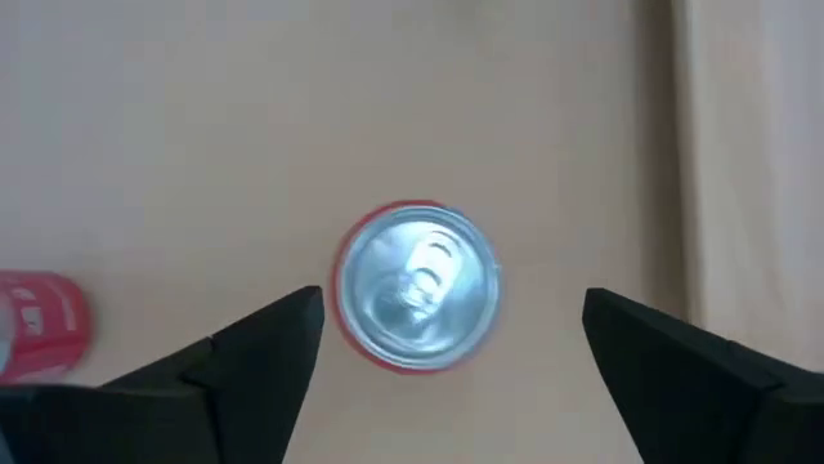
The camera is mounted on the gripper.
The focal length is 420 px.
Question: What advance is still needed to bring the fingertips level with the silver canned beverage in centimeters?
Answer: Estimated 3.5 centimeters.

Question: What's the lateral misalignment of the silver canned beverage relative to the jaws in centimeters?
Answer: Around 1.0 centimeters left.

Question: Distance and direction, both horizontal and vertical, from the gripper's aim to the can at column 44, row 308 in centimeters?
Answer: 19.9 centimeters left and 5.4 centimeters down to line up with the can at column 44, row 308.

Question: After going 21 centimeters forward, am I still short of the can at column 44, row 308? Answer yes or no.
Answer: no

